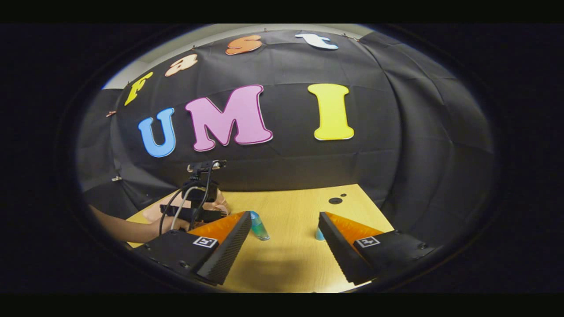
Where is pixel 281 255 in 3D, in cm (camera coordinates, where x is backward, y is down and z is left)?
(-26.9, 25.2, 0.3)

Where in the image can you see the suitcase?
[219,203]

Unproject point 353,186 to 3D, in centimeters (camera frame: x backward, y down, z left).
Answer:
(-56.2, 9.4, -33.5)

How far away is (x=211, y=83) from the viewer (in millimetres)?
366

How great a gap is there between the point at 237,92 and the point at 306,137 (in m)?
0.34

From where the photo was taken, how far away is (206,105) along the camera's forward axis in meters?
0.42

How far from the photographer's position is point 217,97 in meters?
0.40

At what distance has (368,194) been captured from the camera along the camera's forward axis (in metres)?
0.61

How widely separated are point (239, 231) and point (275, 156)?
0.45 metres

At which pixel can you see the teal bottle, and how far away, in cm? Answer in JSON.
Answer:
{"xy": [259, 226], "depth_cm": 29.6}

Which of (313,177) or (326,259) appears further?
(313,177)

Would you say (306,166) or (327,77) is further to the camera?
(306,166)

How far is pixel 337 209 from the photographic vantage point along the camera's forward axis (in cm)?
42.9

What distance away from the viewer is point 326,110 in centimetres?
42.6

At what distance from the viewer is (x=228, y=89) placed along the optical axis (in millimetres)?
388

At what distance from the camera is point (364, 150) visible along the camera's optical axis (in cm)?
49.5

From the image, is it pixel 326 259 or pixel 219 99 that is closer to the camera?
pixel 326 259

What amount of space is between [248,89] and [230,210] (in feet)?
1.83

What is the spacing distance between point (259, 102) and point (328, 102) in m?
0.25
